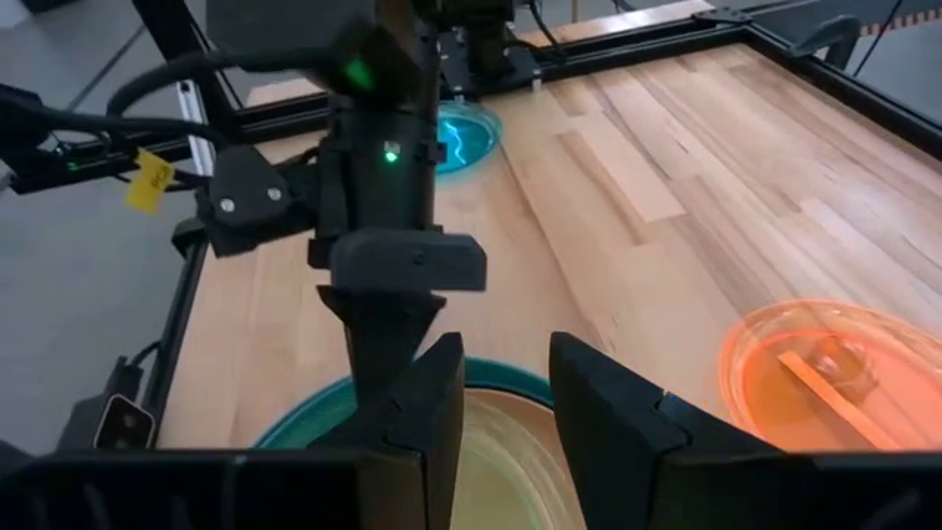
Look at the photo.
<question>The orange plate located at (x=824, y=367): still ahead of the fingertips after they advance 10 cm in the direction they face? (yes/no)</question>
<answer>yes</answer>
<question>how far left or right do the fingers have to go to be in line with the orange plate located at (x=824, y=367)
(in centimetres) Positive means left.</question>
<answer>-23.5</answer>
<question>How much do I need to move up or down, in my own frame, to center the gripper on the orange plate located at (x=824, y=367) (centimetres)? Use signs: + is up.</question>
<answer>-12.3</answer>
